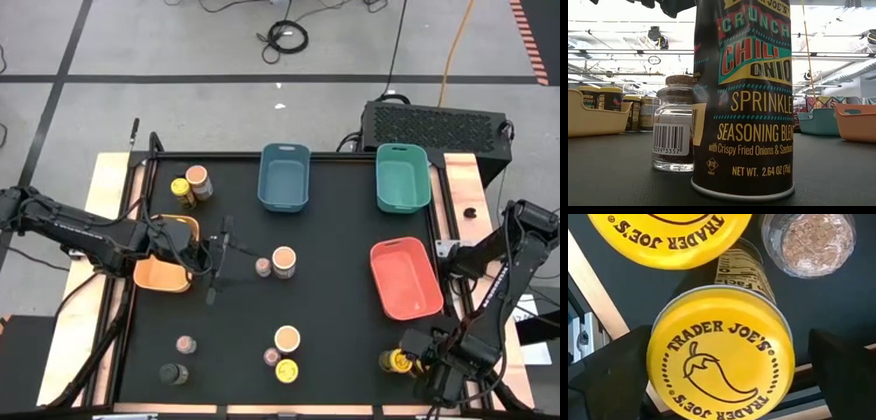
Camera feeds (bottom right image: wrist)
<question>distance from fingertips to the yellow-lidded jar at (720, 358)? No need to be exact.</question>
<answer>approximately 1 in</answer>
